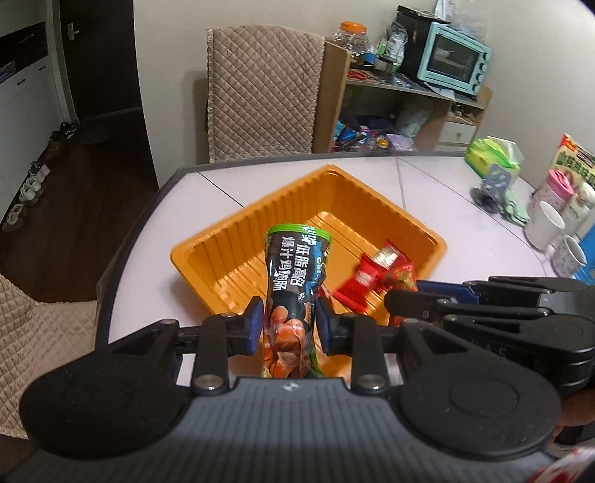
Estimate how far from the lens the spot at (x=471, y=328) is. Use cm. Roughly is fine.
Close to 10 cm.
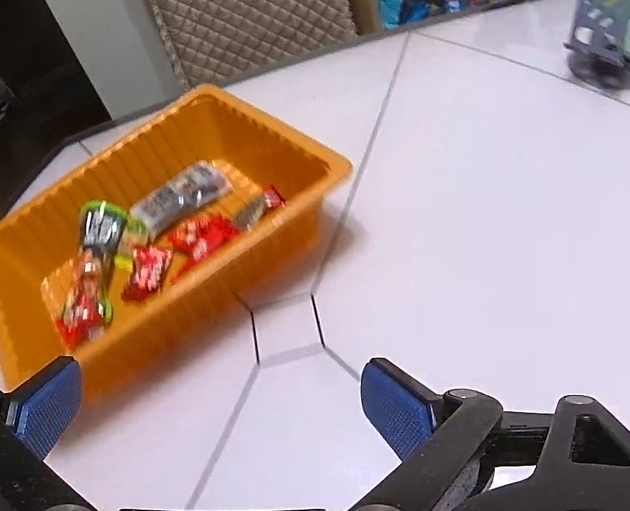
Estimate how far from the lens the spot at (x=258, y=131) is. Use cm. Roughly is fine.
Close to 42 cm.
